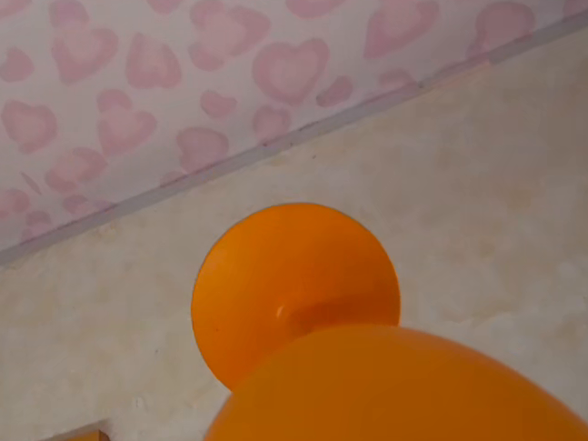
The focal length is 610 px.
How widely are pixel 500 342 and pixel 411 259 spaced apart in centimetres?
9.1

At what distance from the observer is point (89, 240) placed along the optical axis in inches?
25.61

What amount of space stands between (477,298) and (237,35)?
296 mm

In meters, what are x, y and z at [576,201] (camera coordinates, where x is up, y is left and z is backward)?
(0.011, -0.202, -0.515)

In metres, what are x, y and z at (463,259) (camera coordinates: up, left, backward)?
(-0.031, -0.124, -0.513)

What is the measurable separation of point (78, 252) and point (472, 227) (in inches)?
15.53

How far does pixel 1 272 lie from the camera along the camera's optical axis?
66.7 centimetres

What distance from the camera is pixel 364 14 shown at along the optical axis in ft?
1.930

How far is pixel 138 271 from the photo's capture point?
60.4 centimetres

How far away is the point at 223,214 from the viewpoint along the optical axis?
0.614 meters

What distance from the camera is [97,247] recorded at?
2.099 feet

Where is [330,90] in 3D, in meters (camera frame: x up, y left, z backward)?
(0.119, -0.028, -0.642)

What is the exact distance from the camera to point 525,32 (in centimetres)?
64.1

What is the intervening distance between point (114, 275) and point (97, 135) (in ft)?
0.458

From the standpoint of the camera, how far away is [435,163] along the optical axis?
0.572 m

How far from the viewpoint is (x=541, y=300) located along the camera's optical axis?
47.9 cm

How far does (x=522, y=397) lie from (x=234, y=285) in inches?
5.20
